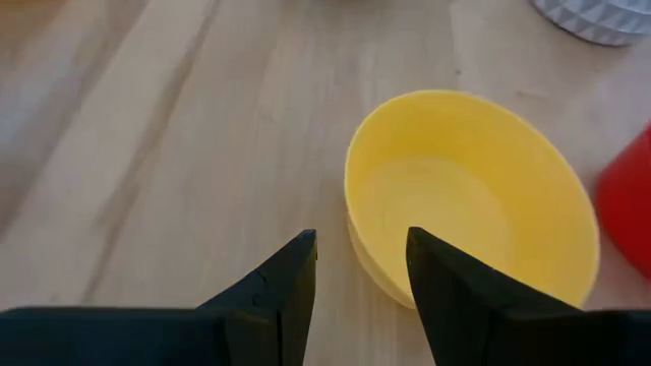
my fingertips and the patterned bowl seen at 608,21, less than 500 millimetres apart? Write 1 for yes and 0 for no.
1
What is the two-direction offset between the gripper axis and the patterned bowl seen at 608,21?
Move 233 millimetres right and 89 millimetres up.
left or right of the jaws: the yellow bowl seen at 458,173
I'd say right.
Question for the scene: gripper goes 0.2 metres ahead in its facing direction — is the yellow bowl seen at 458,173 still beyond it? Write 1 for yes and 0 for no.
0
